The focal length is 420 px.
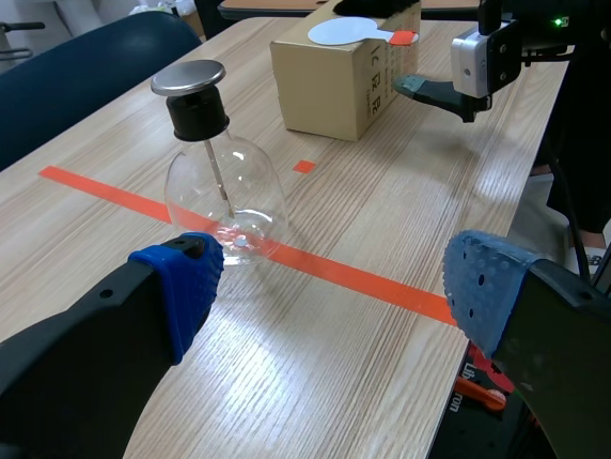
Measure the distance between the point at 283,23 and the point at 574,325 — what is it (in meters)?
0.813

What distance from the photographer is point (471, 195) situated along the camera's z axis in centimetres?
37.1

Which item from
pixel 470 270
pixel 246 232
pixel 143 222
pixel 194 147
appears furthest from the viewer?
pixel 143 222

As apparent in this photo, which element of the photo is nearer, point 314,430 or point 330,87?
point 314,430

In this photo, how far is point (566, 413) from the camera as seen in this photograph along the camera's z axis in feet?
0.279

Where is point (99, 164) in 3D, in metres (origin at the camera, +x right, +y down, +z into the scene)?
(-0.252, -0.080, 0.509)

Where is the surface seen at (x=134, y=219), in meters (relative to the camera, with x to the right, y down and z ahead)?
(-0.173, -0.010, 0.420)

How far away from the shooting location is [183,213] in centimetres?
31.6

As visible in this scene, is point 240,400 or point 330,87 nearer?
point 240,400

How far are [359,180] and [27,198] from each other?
0.382 meters

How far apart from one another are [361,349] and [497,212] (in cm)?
17.1

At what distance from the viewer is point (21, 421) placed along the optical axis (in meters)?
0.064

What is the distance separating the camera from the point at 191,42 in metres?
0.773

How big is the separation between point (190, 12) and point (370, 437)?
225.6cm

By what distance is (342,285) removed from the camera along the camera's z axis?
1.052ft

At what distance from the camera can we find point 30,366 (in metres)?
0.066

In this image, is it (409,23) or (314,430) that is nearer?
(314,430)

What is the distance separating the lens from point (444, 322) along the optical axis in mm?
285

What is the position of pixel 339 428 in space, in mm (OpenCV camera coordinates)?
(20, 117, 245)

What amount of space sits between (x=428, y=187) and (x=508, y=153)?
9.2 cm

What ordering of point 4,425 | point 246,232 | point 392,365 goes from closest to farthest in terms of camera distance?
1. point 4,425
2. point 392,365
3. point 246,232

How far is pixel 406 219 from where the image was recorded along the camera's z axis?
0.361 meters

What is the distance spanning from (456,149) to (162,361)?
38.6cm
